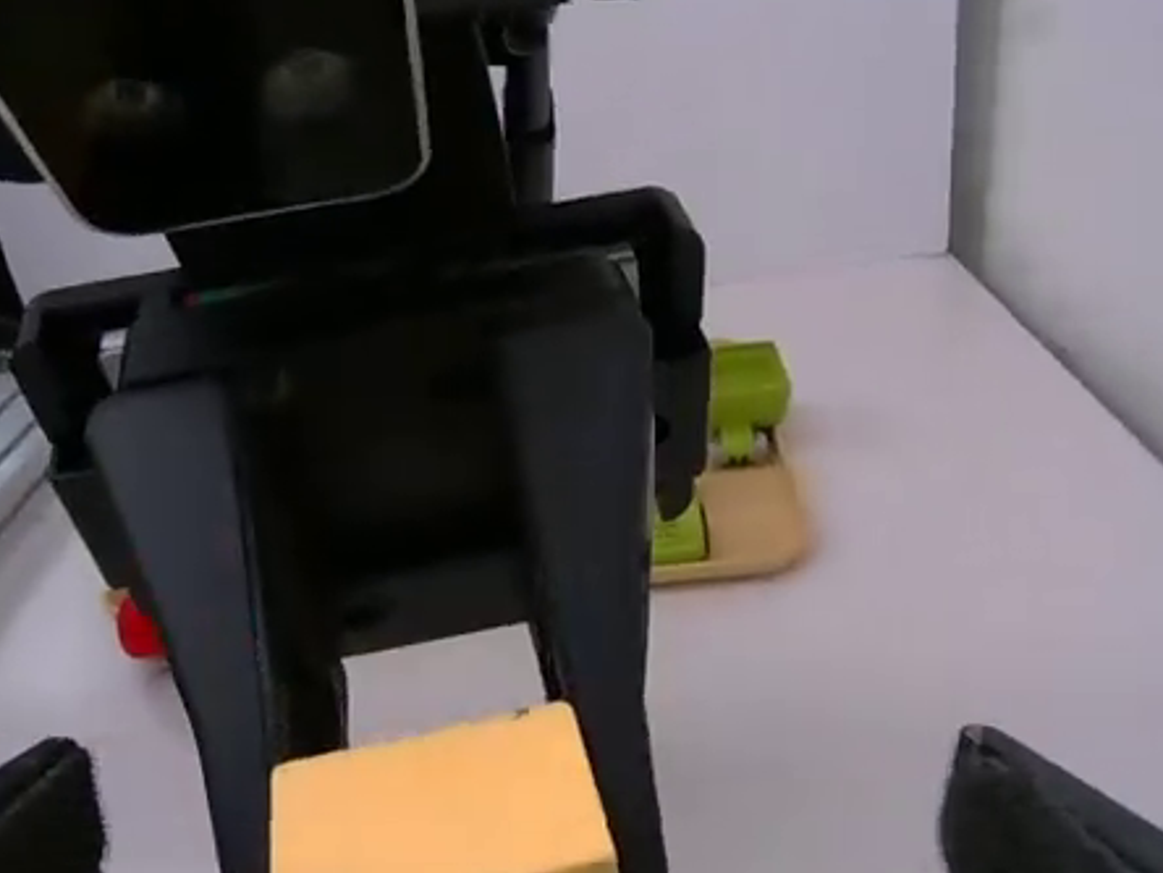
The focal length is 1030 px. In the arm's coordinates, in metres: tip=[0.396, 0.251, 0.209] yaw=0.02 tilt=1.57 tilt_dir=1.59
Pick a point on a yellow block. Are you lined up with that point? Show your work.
Yellow block: at (449, 858)
Spot straight below the gripper: (523, 815)
Offset right in the image: about -0.007 m
Offset up in the image: about -0.003 m
Image right, in the arm's axes = (cos(yaw), sin(yaw)) = (cos(0.02), sin(0.02)) = (1.000, 0.020)
Image up, in the arm's axes = (-sin(yaw), cos(yaw)) = (-0.020, 1.000)
Move = offset right * image right + offset up * image up = -0.007 * (1.000, 0.020) + (-0.003) * (-0.020, 1.000) = (-0.007, -0.003) m
New position = tip + move = (0.396, 0.251) + (-0.007, -0.003) = (0.389, 0.248) m
Distance to move = sqrt((-0.007)^2 + (-0.003)^2) = 0.008 m
Lined up (within 0.02 m)? 0.008 < 0.02, so yes
